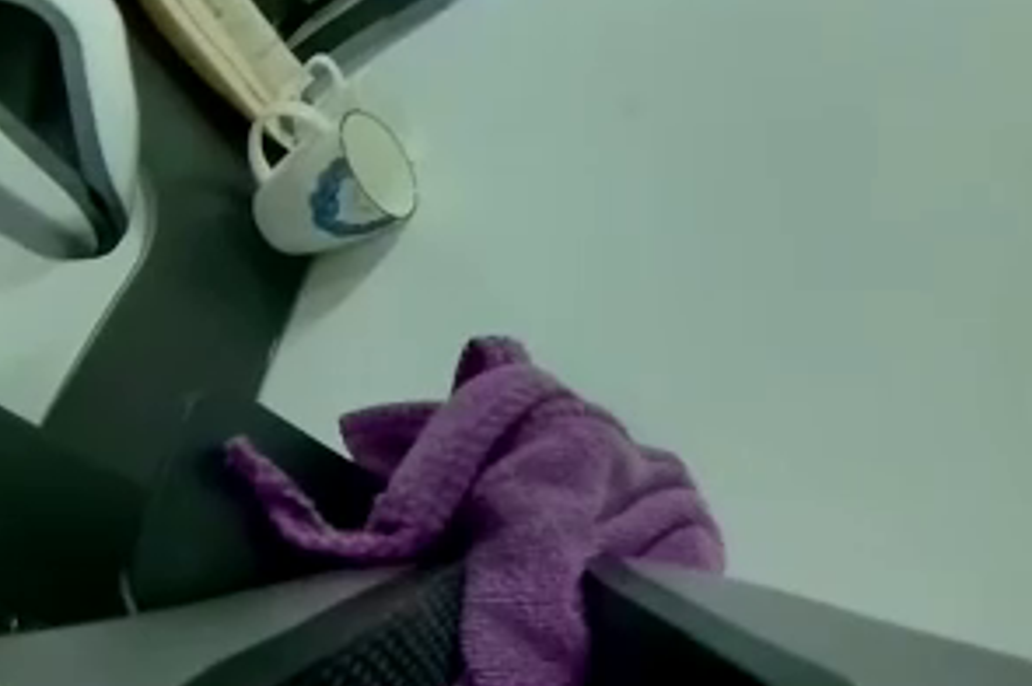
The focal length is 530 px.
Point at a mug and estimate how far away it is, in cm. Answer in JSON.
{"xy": [344, 180], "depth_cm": 30.2}
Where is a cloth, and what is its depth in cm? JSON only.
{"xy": [547, 491], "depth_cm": 10.5}
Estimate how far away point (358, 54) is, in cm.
79.0
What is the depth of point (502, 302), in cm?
25.5
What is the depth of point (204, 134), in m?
0.318
